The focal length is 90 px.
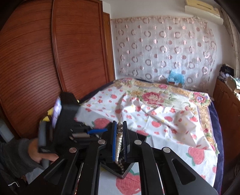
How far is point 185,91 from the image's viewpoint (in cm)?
100.5

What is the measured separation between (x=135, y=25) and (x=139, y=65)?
956 millimetres

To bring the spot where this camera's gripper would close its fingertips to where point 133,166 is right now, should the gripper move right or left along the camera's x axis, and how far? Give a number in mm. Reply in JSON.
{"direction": "right", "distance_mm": 38}

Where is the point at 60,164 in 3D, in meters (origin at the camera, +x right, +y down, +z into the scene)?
(-0.044, 0.047, 0.045)

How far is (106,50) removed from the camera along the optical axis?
1.18m

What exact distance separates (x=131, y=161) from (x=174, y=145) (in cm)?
26.1

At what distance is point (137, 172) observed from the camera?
7.51 inches

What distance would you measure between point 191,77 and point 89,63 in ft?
6.11

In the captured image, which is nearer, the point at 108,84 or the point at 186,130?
the point at 186,130

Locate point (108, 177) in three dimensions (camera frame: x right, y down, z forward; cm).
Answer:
(-2.9, 20.4, 18.3)

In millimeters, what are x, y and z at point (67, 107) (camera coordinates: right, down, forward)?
(-71, 9, 112)

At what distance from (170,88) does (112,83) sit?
83.1 centimetres

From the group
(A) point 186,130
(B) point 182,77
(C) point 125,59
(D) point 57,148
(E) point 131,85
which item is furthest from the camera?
(C) point 125,59

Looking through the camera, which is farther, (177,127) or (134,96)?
(134,96)

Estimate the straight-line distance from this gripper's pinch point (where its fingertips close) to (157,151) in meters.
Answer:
0.07

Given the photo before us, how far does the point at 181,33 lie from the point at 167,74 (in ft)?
3.15

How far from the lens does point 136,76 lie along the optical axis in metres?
2.11

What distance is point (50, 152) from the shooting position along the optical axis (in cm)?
10.6

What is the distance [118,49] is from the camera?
78.33 inches

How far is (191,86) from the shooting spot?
1.46 metres

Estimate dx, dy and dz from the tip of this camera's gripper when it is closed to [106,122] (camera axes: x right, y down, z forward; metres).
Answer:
(-0.055, 0.051, 0.241)

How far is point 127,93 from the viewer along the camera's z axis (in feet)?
3.65

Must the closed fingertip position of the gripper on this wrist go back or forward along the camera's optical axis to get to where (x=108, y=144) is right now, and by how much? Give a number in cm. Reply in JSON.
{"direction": "back", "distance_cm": 5.1}

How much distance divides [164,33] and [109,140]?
6.621 ft

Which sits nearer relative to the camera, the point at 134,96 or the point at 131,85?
the point at 134,96

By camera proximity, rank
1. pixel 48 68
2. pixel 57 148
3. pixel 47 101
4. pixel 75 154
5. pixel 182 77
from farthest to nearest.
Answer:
pixel 182 77, pixel 47 101, pixel 48 68, pixel 57 148, pixel 75 154

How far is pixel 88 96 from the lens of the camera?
1048mm
